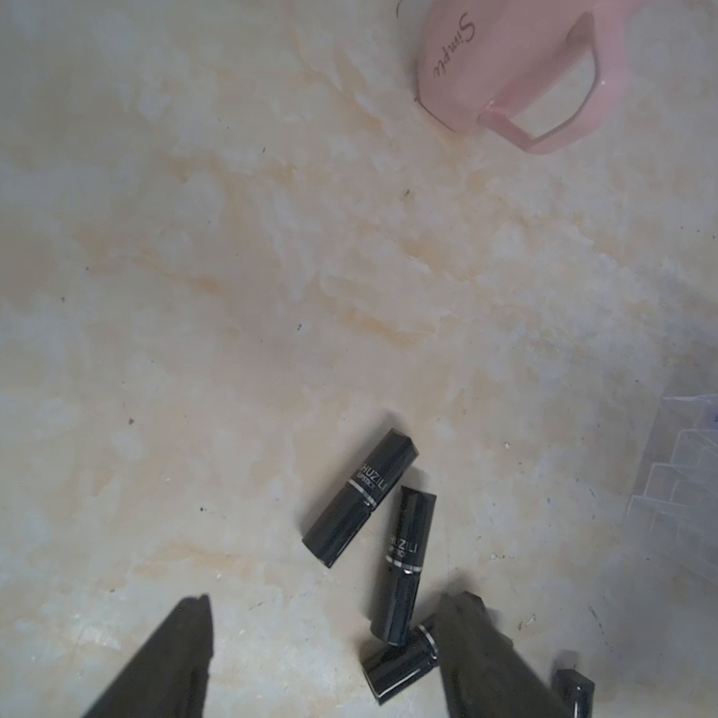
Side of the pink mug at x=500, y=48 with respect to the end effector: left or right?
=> right
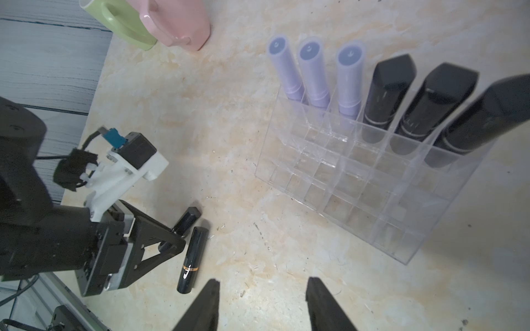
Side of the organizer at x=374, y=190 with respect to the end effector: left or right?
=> right
